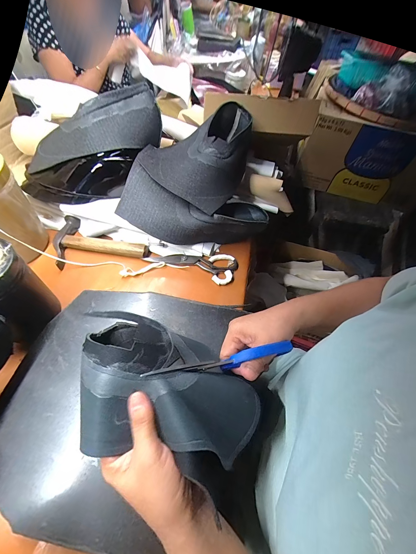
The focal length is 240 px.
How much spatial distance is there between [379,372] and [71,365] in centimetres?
38.1

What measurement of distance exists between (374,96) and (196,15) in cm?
97.9

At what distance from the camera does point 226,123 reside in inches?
20.95

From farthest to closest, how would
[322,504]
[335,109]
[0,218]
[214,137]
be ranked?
[335,109] > [214,137] > [0,218] > [322,504]

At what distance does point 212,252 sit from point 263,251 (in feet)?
2.277

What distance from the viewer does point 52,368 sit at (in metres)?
0.346

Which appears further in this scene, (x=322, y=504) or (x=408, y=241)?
(x=408, y=241)

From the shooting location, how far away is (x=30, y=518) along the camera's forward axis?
0.262 metres

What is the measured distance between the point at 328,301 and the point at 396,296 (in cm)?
8.4

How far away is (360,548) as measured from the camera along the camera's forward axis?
16.8 cm

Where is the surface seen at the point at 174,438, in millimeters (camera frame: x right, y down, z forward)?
(-31, 147, 219)

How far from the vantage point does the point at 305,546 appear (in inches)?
7.68

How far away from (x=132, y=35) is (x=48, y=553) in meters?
1.270

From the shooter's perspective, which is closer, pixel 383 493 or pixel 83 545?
pixel 383 493

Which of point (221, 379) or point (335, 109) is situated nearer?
point (221, 379)

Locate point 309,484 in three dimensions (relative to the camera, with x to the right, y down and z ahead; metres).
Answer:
(0.092, 0.189, 0.219)

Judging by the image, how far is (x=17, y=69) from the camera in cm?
87.9

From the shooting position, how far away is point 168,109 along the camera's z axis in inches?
33.79

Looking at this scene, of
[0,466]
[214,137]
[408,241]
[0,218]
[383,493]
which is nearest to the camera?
[383,493]

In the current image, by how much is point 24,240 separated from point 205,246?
12.82 inches

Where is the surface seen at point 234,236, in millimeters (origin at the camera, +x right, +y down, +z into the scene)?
(55, -84, 501)

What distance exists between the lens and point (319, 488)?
0.210m

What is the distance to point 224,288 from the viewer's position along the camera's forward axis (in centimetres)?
47.1
